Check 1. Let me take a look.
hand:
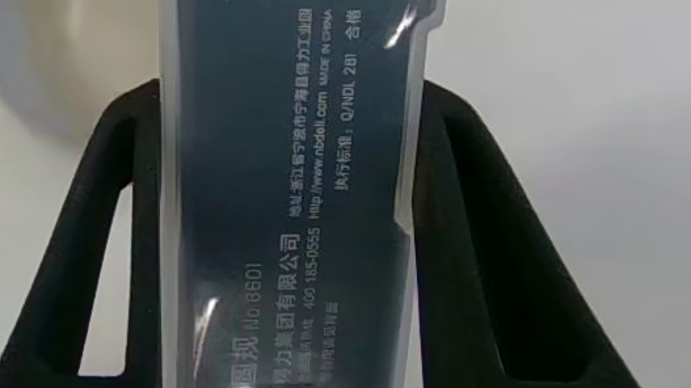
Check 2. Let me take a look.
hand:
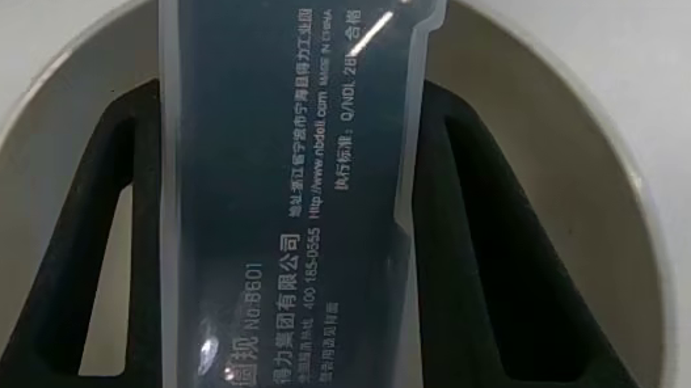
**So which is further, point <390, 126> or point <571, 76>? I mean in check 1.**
point <571, 76>

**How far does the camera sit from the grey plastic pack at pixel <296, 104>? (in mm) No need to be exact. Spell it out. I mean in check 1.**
one hundred sixteen millimetres

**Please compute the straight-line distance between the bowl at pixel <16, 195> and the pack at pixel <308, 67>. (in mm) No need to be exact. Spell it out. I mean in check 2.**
eighty-nine millimetres

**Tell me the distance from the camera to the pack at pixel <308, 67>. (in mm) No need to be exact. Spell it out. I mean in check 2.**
one hundred fifteen millimetres

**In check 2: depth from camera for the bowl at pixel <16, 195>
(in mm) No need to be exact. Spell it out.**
one hundred seventy-four millimetres

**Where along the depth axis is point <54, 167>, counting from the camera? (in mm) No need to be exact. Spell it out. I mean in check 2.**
one hundred seventy-seven millimetres

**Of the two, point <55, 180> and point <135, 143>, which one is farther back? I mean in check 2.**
point <55, 180>

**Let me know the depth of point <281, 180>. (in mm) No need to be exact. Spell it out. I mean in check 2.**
one hundred twenty millimetres

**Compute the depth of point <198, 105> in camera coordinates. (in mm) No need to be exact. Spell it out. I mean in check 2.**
one hundred fourteen millimetres

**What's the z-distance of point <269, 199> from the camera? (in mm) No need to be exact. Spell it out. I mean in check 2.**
one hundred twenty-one millimetres

